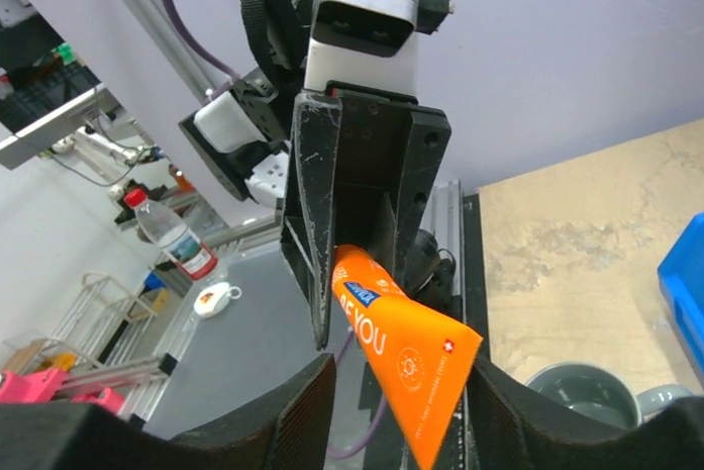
- left/right shift for the orange tube at <419, 346>: Right 6mm.
